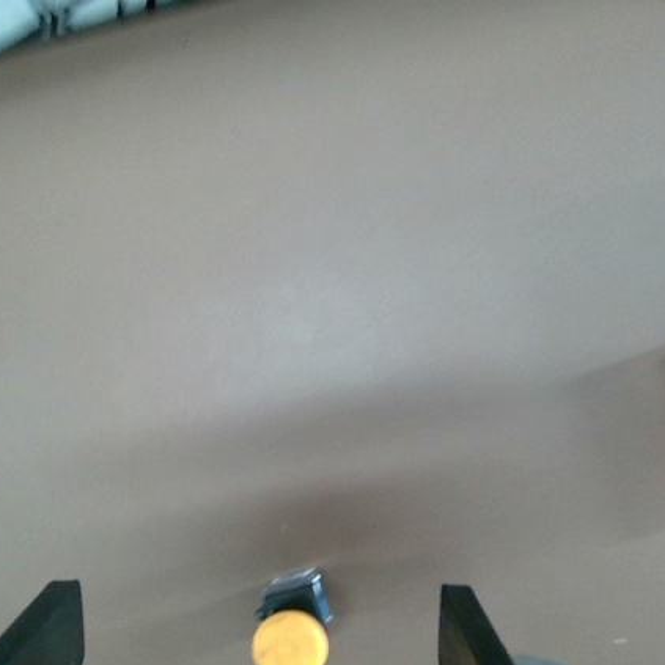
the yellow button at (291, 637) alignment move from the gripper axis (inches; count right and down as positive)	(0.2, 3.5)
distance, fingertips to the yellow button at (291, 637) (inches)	6.5
